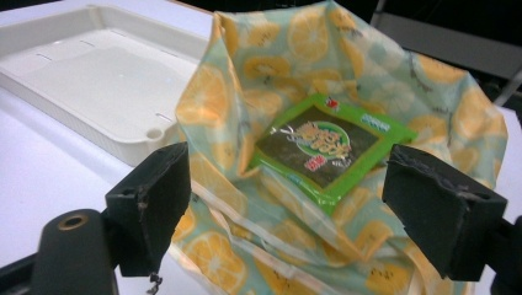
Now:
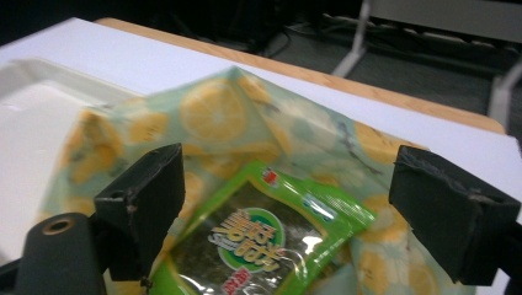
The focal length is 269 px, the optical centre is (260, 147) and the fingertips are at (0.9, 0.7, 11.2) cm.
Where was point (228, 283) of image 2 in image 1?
[309, 162]
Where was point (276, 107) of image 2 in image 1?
[360, 32]
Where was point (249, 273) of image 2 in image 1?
[324, 158]
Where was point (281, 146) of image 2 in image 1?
[353, 69]
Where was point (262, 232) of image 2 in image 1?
[331, 136]
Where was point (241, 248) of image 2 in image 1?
[316, 144]
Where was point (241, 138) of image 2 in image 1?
[321, 61]
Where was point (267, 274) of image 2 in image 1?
[339, 159]
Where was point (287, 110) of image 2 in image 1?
[368, 35]
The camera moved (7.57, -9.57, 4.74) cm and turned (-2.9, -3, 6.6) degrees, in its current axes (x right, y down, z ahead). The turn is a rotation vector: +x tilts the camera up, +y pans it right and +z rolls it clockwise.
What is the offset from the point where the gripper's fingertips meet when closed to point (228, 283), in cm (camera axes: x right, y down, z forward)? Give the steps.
In image 1: (309, 162)
Lens distortion: small
Corrected for the turn = (309, 162) rotated by (2.9, 3, -6.6) degrees = (324, 142)
Parallax in y = 142 − 283 = -141 px
Pixels from centre = 142 − 147 = -5 px
Depth = (focal length × move down − pixels from centre × move ahead) / parallax = (269 × (-9.57) − (-5) × 4.74) / (-141) = (-2574.33 − (-23.7)) / (-141) = -2550.63 / (-141) = 18.1 cm
Right of the camera ≈ -2.2 cm
Down from the camera ≈ 9.3 cm
From the fingertips = (right, down, depth) − fingertips = (-2.2, 9.3, 18.1) − (0.9, 0.7, 11.2) = (-3.1, 8.6, 6.9) cm
Between the fingers? no
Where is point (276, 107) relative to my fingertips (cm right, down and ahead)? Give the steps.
In image 1: (360, 32)
Lens distortion: small
Corrected for the turn = (360, 32) rotated by (2.9, 3, -6.6) degrees = (364, 1)
Parallax in y = 1 − 107 = -106 px
Pixels from centre = 1 − 147 = -146 px
Depth = (focal length × move down − pixels from centre × move ahead) / parallax = (269 × (-9.57) − (-146) × 4.74) / (-106) = (-2574.33 − (-692.04)) / (-106) = -1882.29 / (-106) = 17.8 cm
Right of the camera = (x − centre x) × depth / focal length = (276 − 260) × 17.8 / 269 = 1.1 cm
Down from the camera = (y − centre y) × depth / focal length = (107 − 147) × 17.8 / 269 = -2.6 cm
From the fingertips = (right, down, depth) − fingertips = (1.1, -2.6, 17.8) − (0.9, 0.7, 11.2) = (0.2, -3.3, 6.6) cm
Between the fingers? no
